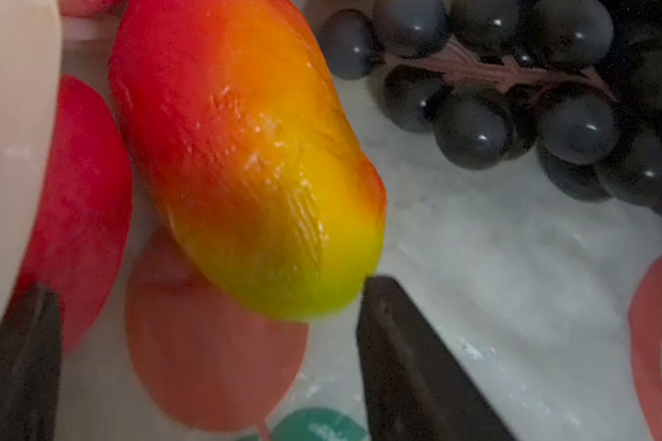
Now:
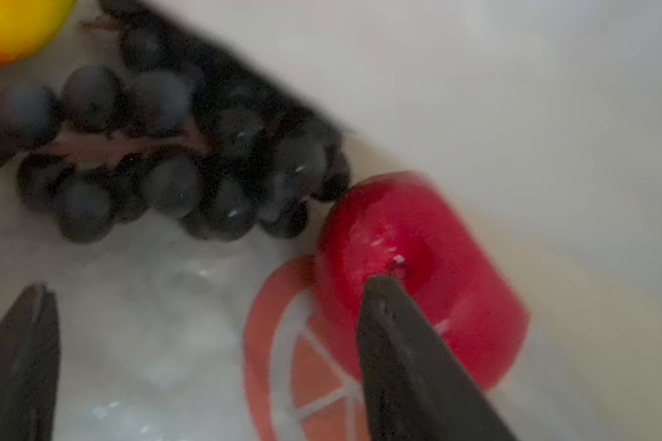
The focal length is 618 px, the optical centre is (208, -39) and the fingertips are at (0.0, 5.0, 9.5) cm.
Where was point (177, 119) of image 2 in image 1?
[598, 50]
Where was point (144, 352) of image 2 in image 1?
[515, 302]
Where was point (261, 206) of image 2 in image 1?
out of view
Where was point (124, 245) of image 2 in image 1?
[489, 186]
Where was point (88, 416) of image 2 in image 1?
[464, 353]
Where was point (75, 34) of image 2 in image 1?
out of view
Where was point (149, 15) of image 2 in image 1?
out of view
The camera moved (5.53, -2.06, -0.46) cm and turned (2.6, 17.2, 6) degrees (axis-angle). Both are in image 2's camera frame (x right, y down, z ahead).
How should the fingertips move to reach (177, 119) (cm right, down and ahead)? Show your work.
Match in image 1: (598, 50)
Lens distortion: small
Corrected for the turn = (598, 50) rotated by (-2.6, -17.2, -6) degrees = (383, 38)
Disparity in x = 383 - 177 = 206 px
Pixels from centre = 383 - 208 = 175 px
Depth = (focal length * move right - pixels from centre * move ahead) / disparity = (618 * 5.53 - 175 * (-0.46)) / 206 = (3417.54 - (-80.5)) / 206 = 3498.04 / 206 = 17.0 cm
Right of the camera ≈ -0.9 cm
Down from the camera ≈ 4.1 cm
Offset = (right, down, depth) - fingertips = (-0.9, 4.1, 17.0) - (0.0, 5.0, 9.5) = (-0.9, -0.9, 7.5) cm
Is that point where the fingertips would close? no
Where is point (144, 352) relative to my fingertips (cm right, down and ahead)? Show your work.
Match in image 1: (515, 302)
Lens distortion: small
Corrected for the turn = (515, 302) rotated by (-2.6, -17.2, -6) degrees = (344, 280)
Disparity in x = 344 - 144 = 200 px
Pixels from centre = 344 - 208 = 136 px
Depth = (focal length * move right - pixels from centre * move ahead) / disparity = (618 * 5.53 - 136 * (-0.46)) / 200 = (3417.54 - (-62.56)) / 200 = 3480.1 / 200 = 17.4 cm
Right of the camera ≈ -1.8 cm
Down from the camera ≈ 10.3 cm
Offset = (right, down, depth) - fingertips = (-1.8, 10.3, 17.4) - (0.0, 5.0, 9.5) = (-1.8, 5.3, 7.9) cm
Is that point where the fingertips would close? no
